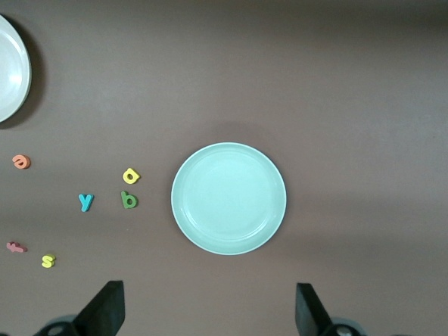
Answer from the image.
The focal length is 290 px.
Q1. Left or right: where is the dark green letter near (129, 200) relative to the jaws?
A1. Left.

Q2. how far left or right do the fingers have to go to be in line with the yellow holed letter near (130, 175)
A2. Left by 17.1cm.

Q3. Give the lateral move that would center the gripper on the green plate near (228, 197).
A3. Right by 0.9cm.

Q4. Suppose you drive the end effector forward by 60cm. Would you still come up short of the dark green letter near (129, 200)? Return a boolean.
A4. False

Q5. How far should the fingers shift up or down, in the wrist frame, to be in line with the yellow holed letter near (130, 175)?
A5. Up by 2.9cm.

